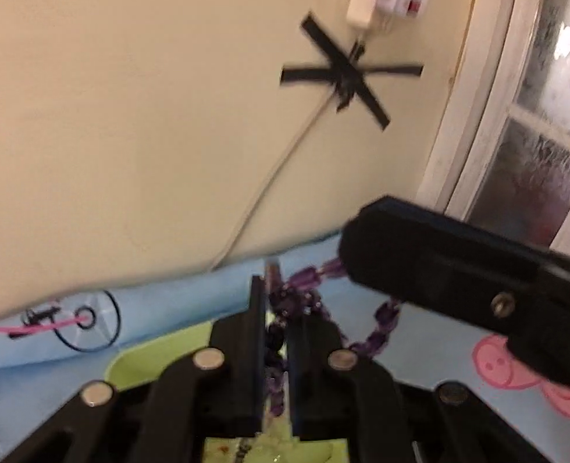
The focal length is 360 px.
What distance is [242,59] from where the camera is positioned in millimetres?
279

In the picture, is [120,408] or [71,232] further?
[71,232]

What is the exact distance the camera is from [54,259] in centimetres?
27.5

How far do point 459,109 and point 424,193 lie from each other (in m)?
0.164

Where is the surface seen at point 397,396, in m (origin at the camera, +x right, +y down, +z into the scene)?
(0.024, 0.035, 0.067)

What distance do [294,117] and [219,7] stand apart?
0.460ft

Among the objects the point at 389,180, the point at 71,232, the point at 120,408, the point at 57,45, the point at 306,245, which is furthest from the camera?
the point at 389,180

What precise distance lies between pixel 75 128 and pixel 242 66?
14.8cm

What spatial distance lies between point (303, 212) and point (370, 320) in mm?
155

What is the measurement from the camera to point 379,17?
11.38 inches

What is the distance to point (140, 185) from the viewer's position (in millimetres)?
291

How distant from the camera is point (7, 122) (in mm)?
190

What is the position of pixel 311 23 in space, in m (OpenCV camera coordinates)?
(0.026, -0.192, 0.293)

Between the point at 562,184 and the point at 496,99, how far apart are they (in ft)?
0.572

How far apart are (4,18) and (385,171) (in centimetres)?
49.0

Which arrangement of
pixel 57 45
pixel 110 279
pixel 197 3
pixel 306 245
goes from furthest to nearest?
pixel 306 245 > pixel 110 279 > pixel 197 3 > pixel 57 45

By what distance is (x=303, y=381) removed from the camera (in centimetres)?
7.9

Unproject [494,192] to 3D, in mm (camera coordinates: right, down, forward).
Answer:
(365, -62, 547)

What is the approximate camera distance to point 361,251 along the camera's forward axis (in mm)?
82

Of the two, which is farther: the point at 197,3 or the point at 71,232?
the point at 71,232

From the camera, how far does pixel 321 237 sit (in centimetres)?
49.4

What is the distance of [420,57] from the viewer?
0.412 metres

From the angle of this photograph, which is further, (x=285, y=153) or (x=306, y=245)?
(x=306, y=245)
